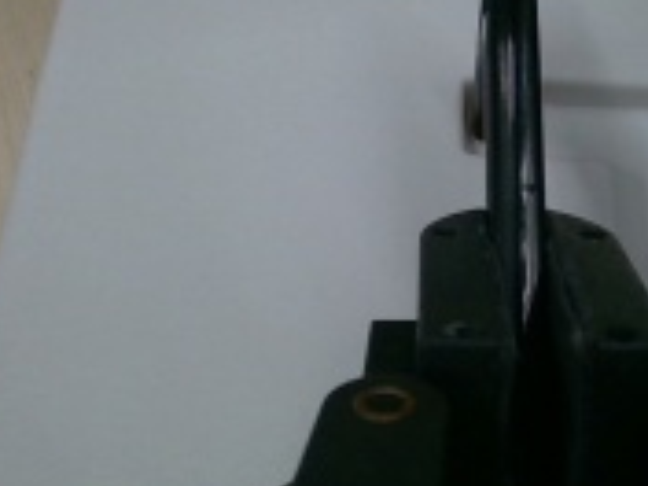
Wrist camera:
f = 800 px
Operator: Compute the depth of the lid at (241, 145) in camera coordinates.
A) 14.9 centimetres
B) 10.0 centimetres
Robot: A)
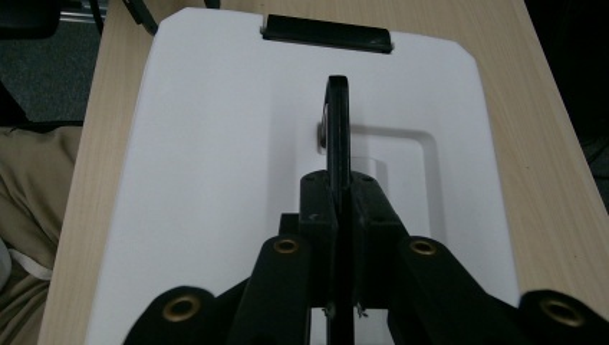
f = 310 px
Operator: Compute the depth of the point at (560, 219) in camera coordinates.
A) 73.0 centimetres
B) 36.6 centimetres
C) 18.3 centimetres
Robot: B)
